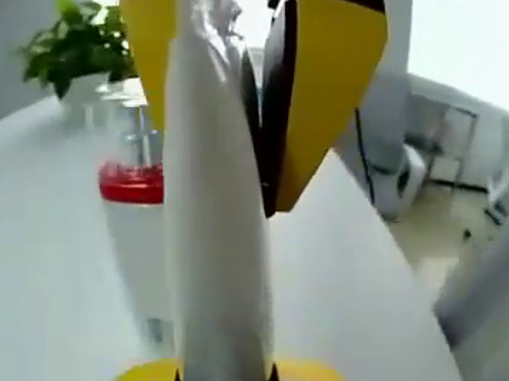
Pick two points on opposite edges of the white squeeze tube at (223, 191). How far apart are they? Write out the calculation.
True size ≈ 1.8 cm
Edge pixels: (164, 196), (260, 189)
Size in pixels = √((260 − 164)² + (196 − 189)²) = 96 px
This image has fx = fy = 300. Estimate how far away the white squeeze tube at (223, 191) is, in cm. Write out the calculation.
Depth = focal length × true size ÷ size in pixels = 300 × 1.8 ÷ 96 = 5.6 cm
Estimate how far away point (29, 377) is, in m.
0.170
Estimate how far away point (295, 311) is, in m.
0.230
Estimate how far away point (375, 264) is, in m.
0.273
